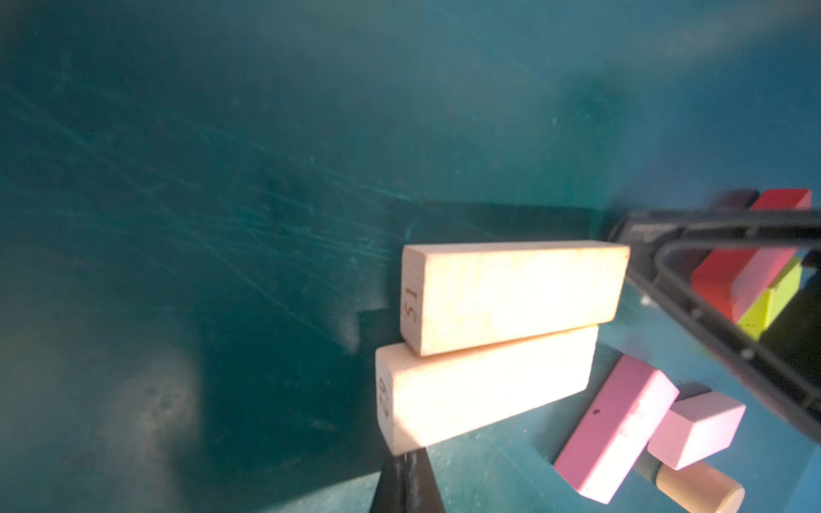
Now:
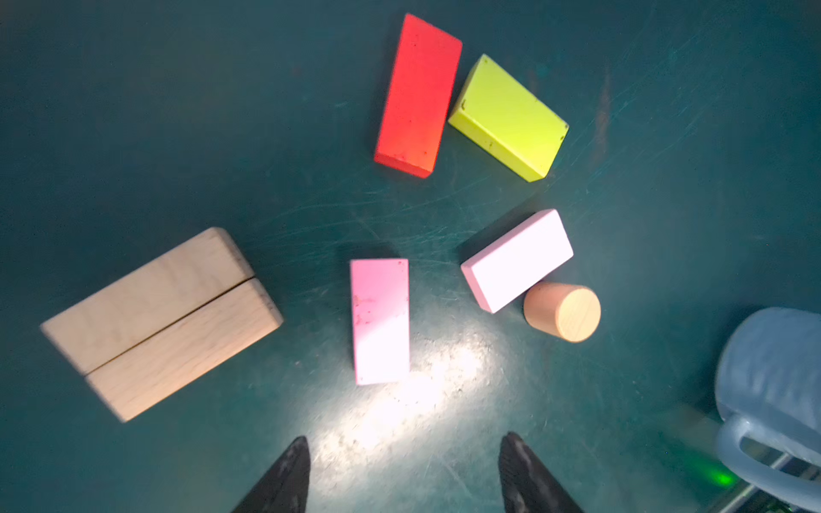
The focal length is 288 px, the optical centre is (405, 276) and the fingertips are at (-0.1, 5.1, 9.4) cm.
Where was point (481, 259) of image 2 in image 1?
[702, 420]
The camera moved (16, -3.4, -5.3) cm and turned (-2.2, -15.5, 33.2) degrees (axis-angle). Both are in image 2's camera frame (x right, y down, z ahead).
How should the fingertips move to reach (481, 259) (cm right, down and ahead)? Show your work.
In image 1: (702, 420)
Lens distortion: small
Corrected for the turn = (702, 420) rotated by (2.2, 15.5, -33.2) degrees = (980, 171)
Disparity in x = 980 - 481 = 499 px
Pixels from centre = 980 - 405 = 575 px
Depth = (focal length · move right - pixels from centre · move ahead) / disparity = (288 · 16 - 575 · (-5.3)) / 499 = (4608 - (-3047.5)) / 499 = 7655.5 / 499 = 15.3 cm
Right of the camera = (x - centre x) · depth / focal length = (481 - 405) · 15.3 / 288 = 4.0 cm
Down from the camera = (y - centre y) · depth / focal length = (259 - 276) · 15.3 / 288 = -0.9 cm
Offset = (right, down, depth) - fingertips = (4.0, -0.9, 15.3) - (-0.1, 5.1, 9.4) = (4.1, -6.0, 5.9) cm
Is that point where the fingertips would close? no
